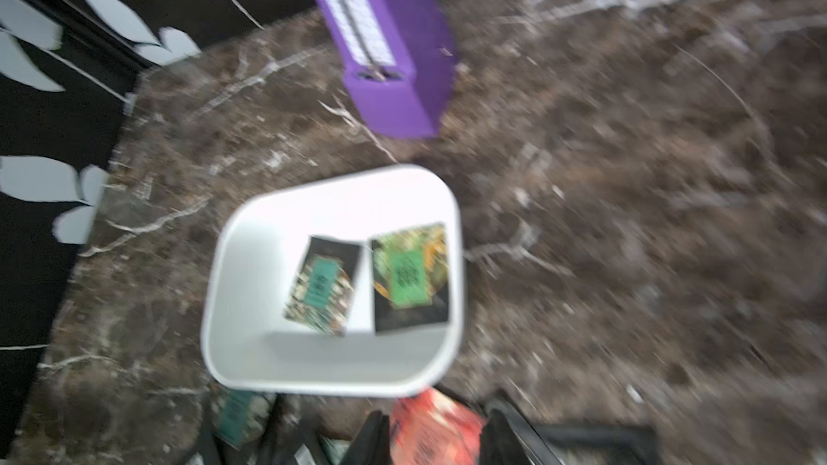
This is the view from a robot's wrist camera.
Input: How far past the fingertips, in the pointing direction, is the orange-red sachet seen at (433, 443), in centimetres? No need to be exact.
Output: 9 cm
